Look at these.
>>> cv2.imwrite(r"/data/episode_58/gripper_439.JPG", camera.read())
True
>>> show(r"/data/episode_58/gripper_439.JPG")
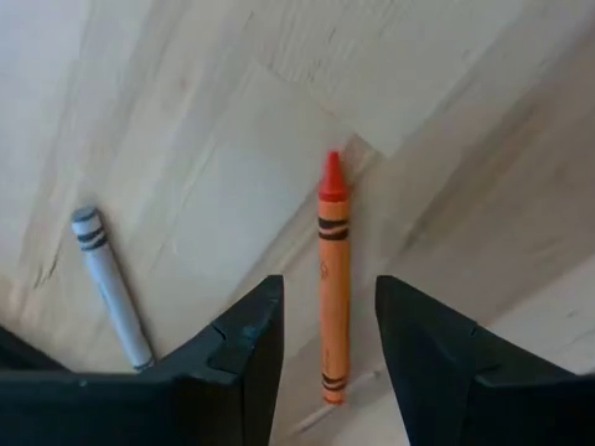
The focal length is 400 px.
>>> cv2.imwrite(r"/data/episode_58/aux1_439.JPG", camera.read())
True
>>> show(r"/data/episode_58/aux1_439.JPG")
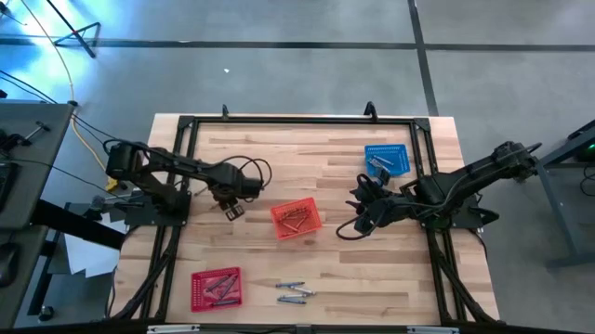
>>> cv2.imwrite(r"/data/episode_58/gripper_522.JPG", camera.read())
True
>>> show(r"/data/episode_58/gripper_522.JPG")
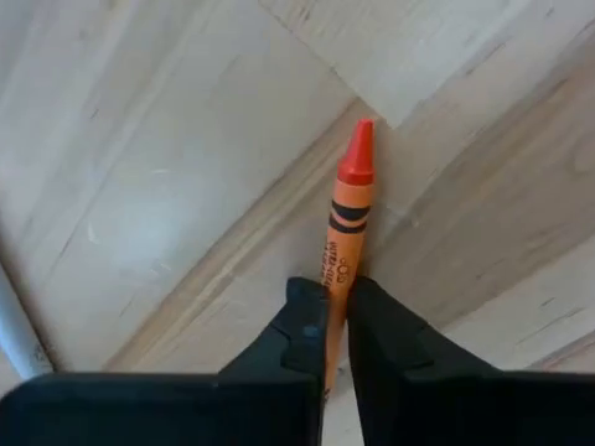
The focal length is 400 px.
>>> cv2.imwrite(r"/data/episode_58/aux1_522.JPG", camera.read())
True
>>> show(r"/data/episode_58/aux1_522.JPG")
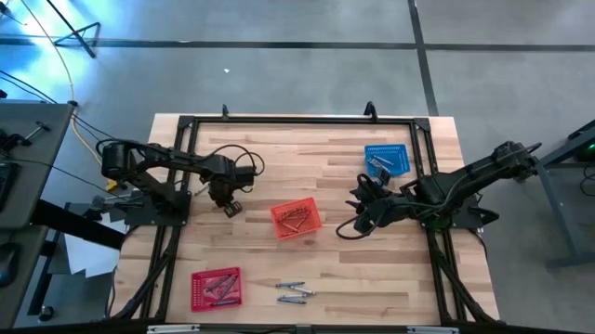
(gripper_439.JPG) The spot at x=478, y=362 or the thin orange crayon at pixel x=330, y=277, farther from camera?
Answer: thin orange crayon at pixel x=330, y=277
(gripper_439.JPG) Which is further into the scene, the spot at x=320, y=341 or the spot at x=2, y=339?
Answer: spot at x=2, y=339
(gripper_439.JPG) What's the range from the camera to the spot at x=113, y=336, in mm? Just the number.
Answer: 168
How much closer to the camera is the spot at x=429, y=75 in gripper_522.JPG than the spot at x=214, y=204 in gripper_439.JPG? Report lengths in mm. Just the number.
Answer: 56
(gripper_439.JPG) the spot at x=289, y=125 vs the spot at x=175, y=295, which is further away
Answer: spot at x=175, y=295
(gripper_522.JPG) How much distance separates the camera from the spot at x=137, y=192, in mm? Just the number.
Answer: 81
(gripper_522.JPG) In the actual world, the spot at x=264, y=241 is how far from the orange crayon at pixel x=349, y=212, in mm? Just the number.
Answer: 20
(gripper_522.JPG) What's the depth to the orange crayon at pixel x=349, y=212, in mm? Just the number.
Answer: 77
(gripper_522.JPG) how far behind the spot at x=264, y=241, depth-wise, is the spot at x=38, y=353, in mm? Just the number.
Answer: 23
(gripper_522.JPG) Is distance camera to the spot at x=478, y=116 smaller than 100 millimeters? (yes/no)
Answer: Yes.
